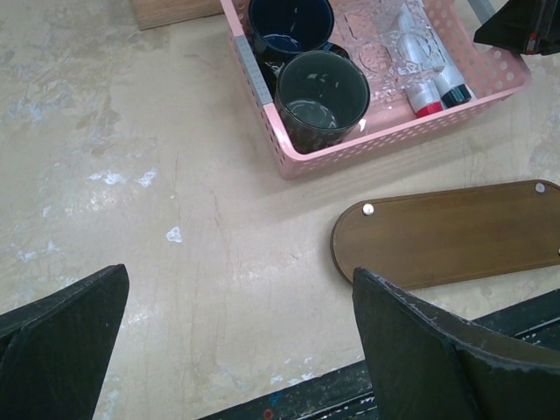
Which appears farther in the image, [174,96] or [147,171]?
[174,96]

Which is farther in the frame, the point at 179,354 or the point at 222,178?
the point at 222,178

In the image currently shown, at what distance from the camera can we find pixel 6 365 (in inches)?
2.89

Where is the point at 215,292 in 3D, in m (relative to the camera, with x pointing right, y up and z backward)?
(-0.067, -0.085, -0.386)

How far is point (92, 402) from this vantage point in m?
0.113

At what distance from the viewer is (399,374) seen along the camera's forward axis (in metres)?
0.100

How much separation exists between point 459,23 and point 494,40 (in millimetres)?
63

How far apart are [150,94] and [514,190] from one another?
0.436 metres

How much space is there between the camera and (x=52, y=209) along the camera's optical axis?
1.235 feet

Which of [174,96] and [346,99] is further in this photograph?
[174,96]

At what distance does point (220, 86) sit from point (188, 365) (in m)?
0.312

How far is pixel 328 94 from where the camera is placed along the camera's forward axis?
1.313ft

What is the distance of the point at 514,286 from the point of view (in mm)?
450

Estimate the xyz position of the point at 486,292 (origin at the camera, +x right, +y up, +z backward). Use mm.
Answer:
(234, -94, -441)

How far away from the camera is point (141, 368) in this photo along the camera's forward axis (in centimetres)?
35.5

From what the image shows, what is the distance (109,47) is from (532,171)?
545mm

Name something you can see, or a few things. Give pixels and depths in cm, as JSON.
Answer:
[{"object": "table", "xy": [13, 131], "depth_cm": 38.9}, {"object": "tray", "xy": [460, 232], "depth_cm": 42.4}]

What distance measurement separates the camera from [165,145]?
416mm
